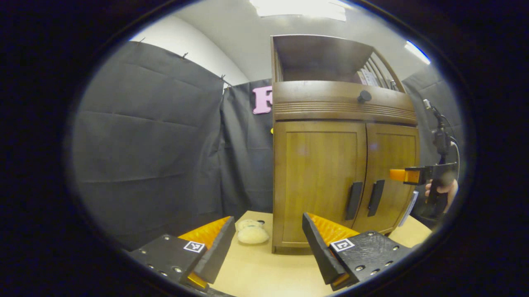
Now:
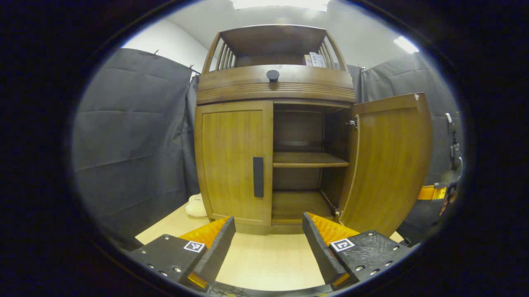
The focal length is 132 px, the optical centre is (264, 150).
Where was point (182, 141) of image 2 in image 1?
[219, 159]
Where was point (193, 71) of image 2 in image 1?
[225, 83]
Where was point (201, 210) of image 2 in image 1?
[256, 236]
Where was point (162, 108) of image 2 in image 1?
[196, 121]
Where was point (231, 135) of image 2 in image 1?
[325, 159]
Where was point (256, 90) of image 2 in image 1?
[348, 111]
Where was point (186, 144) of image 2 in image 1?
[224, 163]
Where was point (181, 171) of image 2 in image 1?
[217, 190]
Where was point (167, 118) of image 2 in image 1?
[202, 132]
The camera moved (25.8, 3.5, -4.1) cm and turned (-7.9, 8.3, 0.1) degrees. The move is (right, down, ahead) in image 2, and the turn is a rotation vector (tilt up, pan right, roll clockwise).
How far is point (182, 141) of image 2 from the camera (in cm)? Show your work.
Same point in image 1: (219, 159)
Lens distortion: too large to triangulate
Depth ≈ 129.3 cm
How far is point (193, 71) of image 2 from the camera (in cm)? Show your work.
Same point in image 1: (225, 83)
Lens distortion: too large to triangulate
Depth ≈ 142.5 cm
